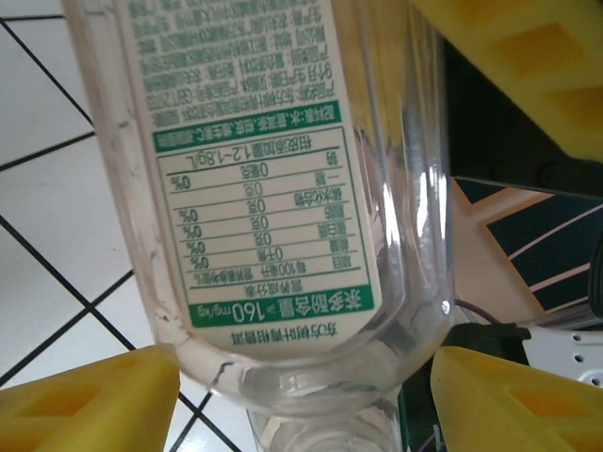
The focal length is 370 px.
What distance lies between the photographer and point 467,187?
1.871ft

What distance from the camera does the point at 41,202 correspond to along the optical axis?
0.780ft

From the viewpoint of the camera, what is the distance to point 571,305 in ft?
1.994

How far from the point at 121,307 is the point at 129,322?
1.1cm

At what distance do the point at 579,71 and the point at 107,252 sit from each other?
0.889 feet

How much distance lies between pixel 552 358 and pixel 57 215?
38.4cm

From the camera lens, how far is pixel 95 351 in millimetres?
224

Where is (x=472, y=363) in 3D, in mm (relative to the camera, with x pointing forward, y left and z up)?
(79, -37, -29)

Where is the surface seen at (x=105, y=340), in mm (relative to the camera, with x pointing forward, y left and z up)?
(230, 121, -70)

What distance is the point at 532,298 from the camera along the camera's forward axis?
0.625 m

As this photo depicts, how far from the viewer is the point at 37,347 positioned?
20.4 centimetres

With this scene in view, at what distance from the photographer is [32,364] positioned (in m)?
0.199

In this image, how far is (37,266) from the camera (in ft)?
0.724

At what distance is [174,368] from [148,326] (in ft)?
0.579

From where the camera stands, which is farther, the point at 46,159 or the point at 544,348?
the point at 544,348

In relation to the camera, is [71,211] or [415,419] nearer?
[71,211]

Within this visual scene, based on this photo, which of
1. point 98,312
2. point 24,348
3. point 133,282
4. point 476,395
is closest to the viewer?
point 476,395
